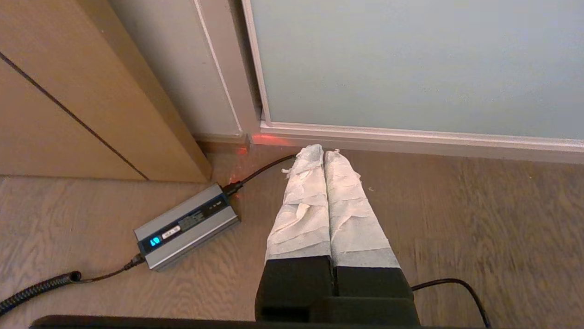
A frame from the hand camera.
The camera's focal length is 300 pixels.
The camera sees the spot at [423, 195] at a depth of 73.7 centimetres.
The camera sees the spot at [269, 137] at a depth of 78.3 centimetres.
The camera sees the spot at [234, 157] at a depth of 79.1 centimetres.
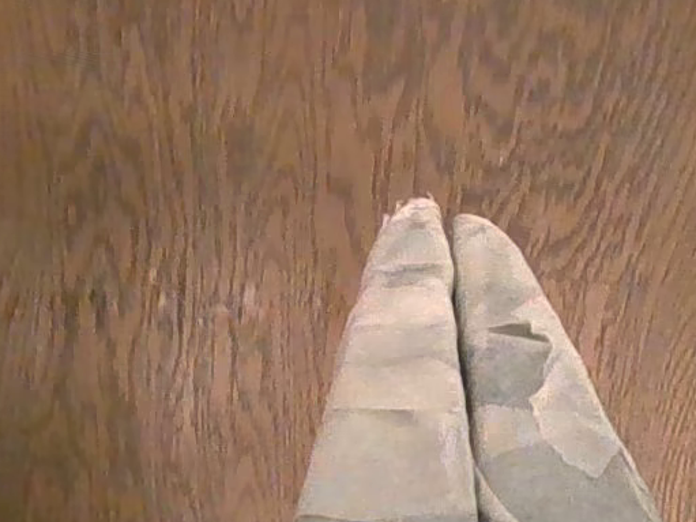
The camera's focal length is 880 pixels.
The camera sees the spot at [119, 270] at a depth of 56.8 centimetres.
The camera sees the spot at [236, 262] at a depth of 56.8 centimetres.
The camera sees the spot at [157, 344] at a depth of 56.8 centimetres.
